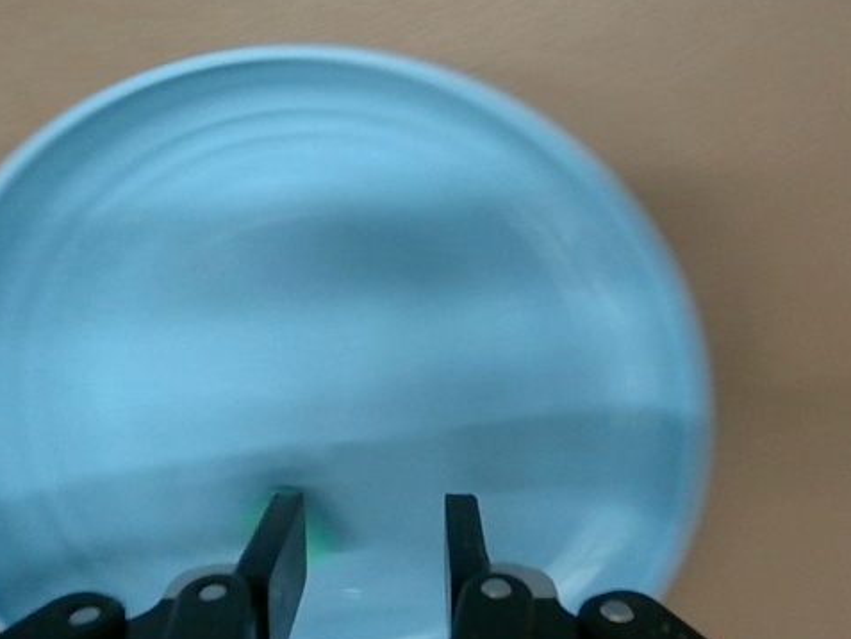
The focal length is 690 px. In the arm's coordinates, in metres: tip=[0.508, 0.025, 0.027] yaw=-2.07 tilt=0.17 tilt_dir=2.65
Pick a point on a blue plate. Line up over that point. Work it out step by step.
Blue plate: at (304, 247)
Going straight down, the gripper lands at: (378, 473)
Offset right in the picture ≈ -0.017 m
Offset up in the picture ≈ 0.063 m
Picture right, in the arm's axes = (cos(yaw), sin(yaw)) = (cos(-2.07), sin(-2.07)) = (-0.479, -0.878)
Picture up, in the arm's axes = (-sin(yaw), cos(yaw)) = (0.878, -0.479)
Move = offset right · picture right + offset up · picture up = -0.017 · (-0.479, -0.878) + 0.063 · (0.878, -0.479) = (0.063, -0.015) m
Goal = tip + move = (0.508, 0.025) + (0.063, -0.015) = (0.571, 0.010) m
Length of the move = √(0.063² + (-0.015)²) = 0.065 m
Lined up before the move (within 0.02 m)? 0.065 ≥ 0.02, so no
